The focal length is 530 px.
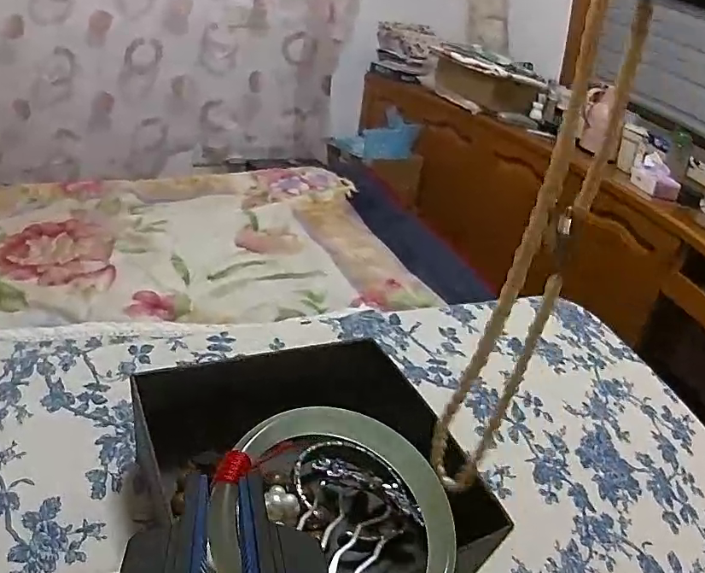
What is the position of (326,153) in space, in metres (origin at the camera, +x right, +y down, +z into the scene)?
(-0.096, -0.580, 2.248)

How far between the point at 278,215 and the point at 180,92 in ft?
3.27

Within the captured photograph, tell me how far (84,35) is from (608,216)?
1805 mm

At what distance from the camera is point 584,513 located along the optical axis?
27.6cm

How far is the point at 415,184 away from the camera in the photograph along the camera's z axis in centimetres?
199.5

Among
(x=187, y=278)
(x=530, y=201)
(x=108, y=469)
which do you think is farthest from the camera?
(x=530, y=201)

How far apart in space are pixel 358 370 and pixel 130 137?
1894 millimetres

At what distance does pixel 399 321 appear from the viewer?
40.6 cm

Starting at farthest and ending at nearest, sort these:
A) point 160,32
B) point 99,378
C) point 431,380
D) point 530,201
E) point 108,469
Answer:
point 160,32 > point 530,201 > point 431,380 > point 99,378 > point 108,469

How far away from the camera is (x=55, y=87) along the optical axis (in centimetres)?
160.1

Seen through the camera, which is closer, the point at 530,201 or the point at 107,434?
the point at 107,434

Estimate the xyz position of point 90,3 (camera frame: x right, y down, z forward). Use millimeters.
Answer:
(-854, -1061, 1527)

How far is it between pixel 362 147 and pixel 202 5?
80.8 centimetres

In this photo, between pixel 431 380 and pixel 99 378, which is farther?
pixel 431 380

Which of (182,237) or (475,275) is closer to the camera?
(182,237)

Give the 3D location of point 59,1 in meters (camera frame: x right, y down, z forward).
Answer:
(-0.947, -1.065, 1.457)

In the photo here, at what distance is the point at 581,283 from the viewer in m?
1.46

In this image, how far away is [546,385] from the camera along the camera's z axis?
380 millimetres

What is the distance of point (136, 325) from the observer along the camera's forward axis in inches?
30.14

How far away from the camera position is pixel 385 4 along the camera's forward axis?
6.914 ft

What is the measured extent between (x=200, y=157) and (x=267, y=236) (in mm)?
1094

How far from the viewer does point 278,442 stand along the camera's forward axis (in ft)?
0.45

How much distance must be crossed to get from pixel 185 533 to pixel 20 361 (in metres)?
0.26
